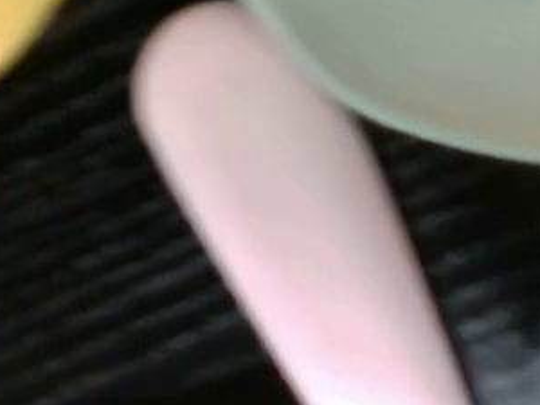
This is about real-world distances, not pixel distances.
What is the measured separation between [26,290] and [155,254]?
17 millimetres

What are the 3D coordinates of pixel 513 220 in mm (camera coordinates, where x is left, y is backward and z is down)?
(-29, -127, 2)

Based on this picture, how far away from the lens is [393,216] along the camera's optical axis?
127 mm

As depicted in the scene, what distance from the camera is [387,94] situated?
11.8cm

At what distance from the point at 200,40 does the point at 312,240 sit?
1.01 inches

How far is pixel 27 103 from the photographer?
0.132 m

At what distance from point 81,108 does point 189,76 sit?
0.017 meters

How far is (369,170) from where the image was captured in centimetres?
12.5

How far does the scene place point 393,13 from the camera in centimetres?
11.7

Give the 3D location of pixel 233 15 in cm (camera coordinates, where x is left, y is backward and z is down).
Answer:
(0.4, -12.0, -2.1)

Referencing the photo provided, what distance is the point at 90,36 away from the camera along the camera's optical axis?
0.420 feet

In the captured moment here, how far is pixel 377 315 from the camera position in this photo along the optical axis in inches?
4.96

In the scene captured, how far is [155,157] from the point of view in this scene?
0.432ft

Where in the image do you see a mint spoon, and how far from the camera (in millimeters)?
(488, 8), 116 millimeters

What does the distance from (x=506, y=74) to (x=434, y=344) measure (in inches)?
1.32
